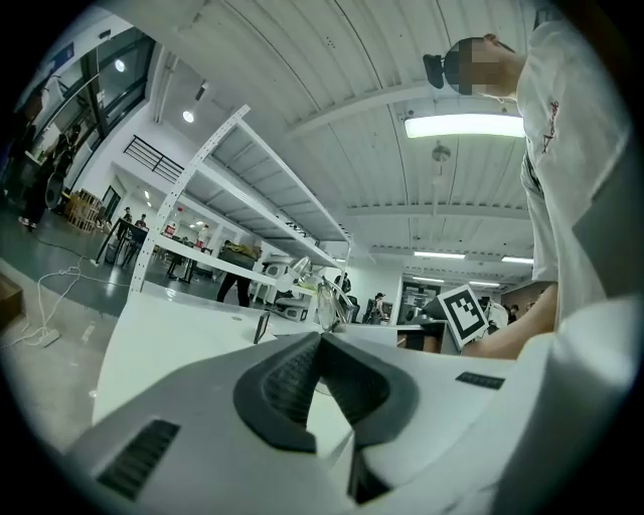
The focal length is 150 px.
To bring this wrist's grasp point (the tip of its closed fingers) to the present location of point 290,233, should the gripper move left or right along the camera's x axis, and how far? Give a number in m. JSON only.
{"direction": "left", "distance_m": 0.247}

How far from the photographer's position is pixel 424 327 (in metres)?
0.141

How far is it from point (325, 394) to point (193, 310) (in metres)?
0.664

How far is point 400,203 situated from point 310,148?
71.41 inches

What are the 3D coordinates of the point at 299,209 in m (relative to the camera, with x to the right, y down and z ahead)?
(-0.238, -0.513, 1.662)

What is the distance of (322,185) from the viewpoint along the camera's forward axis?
255.0 cm

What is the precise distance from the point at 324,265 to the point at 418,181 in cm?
187.6

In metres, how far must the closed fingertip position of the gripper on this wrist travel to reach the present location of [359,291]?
5.163

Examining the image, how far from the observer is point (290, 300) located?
173.0 cm

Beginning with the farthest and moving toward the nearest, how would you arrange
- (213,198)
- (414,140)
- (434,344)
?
1. (414,140)
2. (213,198)
3. (434,344)

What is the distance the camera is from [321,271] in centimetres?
234.0

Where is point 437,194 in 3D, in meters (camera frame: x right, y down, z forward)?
(1.678, -0.873, 1.788)

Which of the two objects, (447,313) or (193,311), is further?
(193,311)

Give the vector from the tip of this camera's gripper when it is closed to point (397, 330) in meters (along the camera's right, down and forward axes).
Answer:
(0.077, 0.030, 0.037)

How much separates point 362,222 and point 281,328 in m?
3.053

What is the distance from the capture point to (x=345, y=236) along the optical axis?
204.7cm

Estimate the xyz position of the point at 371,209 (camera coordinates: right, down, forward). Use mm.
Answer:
(1014, -901, 2854)

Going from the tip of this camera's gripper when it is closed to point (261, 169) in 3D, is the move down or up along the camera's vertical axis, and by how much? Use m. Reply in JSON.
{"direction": "up", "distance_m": 0.783}

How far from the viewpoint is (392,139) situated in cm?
145.4

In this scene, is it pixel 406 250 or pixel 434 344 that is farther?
pixel 406 250

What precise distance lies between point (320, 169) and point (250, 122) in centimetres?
127.9

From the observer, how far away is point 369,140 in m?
1.574

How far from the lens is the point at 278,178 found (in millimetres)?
1212

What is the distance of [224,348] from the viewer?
38.7 cm

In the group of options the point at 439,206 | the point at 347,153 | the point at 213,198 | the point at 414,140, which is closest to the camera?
the point at 213,198

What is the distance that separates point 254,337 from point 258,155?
1.199 meters
